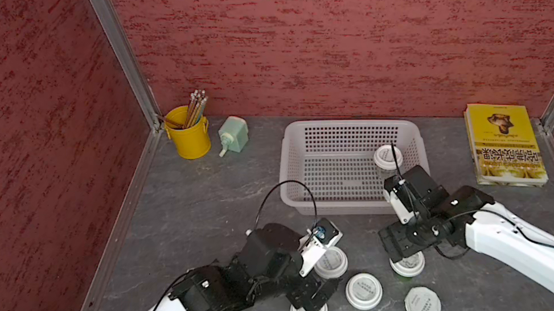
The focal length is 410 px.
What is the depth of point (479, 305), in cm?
88.7
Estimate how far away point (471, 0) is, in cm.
97.3
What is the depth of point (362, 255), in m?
0.957
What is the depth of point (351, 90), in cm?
119.1
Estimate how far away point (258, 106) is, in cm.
124.1
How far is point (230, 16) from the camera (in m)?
1.001
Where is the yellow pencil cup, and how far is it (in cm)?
(192, 142), 110.1 cm
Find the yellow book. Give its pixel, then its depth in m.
(503, 141), 1.145 m
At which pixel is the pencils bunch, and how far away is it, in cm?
(197, 102), 103.6 cm
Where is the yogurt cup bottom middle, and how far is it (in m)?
(364, 291), 0.837 m
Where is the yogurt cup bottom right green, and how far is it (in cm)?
(422, 304), 82.2 cm
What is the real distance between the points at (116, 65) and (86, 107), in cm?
18.2
